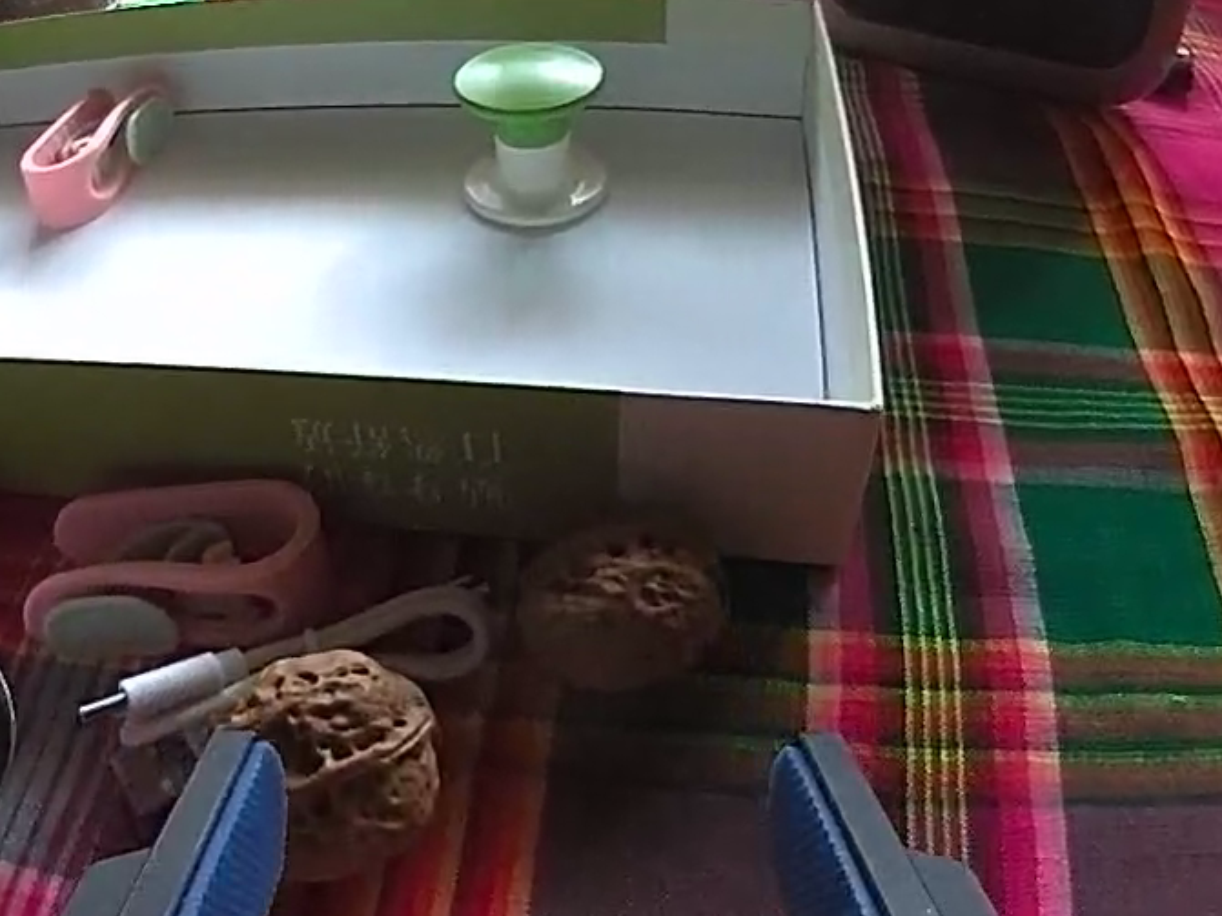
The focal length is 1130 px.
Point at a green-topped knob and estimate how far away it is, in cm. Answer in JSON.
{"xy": [529, 88], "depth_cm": 22.6}
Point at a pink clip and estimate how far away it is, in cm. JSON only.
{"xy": [73, 170], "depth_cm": 24.9}
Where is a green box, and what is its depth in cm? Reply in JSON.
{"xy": [286, 301], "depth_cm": 23.1}
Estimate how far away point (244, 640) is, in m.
0.165
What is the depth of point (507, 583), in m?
0.177
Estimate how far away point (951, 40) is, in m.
0.273
